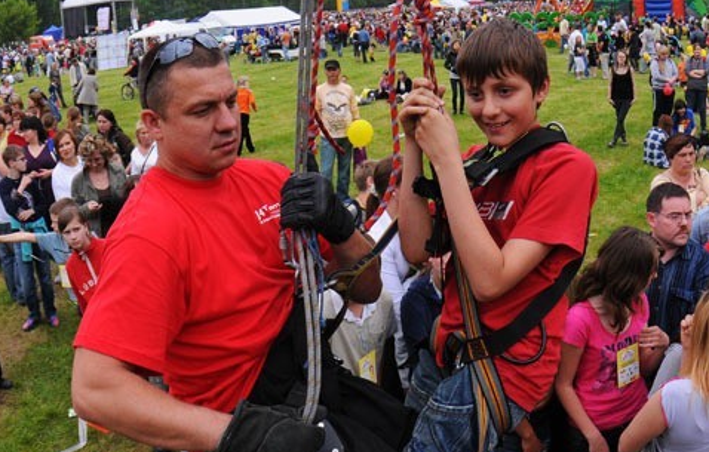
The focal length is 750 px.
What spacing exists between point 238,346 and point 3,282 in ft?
33.9

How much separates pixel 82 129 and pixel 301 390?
1091 cm

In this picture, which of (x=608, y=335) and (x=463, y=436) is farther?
(x=608, y=335)

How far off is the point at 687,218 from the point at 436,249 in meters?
2.65

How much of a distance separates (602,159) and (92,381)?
14.9 m

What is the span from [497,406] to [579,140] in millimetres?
16044

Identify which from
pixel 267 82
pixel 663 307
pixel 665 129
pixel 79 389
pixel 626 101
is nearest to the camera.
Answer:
pixel 79 389

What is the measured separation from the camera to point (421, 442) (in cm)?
253

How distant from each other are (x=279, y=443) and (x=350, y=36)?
43745 mm

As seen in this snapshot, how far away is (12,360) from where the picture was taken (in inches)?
342

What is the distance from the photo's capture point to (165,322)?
83.8 inches

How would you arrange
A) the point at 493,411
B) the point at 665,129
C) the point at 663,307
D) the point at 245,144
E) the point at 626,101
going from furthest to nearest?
the point at 245,144, the point at 626,101, the point at 665,129, the point at 663,307, the point at 493,411

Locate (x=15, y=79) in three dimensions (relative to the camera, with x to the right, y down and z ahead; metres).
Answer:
(-19.54, -8.47, 45.27)

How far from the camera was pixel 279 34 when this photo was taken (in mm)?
48295

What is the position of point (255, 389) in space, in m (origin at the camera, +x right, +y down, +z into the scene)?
(-0.32, 0.53, 2.43)

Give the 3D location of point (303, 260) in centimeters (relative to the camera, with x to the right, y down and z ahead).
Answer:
(-16, 11, 235)

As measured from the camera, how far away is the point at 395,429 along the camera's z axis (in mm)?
2636

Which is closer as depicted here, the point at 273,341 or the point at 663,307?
the point at 273,341

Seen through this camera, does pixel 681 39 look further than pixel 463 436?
Yes

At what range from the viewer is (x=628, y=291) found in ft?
12.1

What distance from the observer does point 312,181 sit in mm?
2444

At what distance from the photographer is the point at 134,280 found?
2.11 meters

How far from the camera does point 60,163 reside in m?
9.13
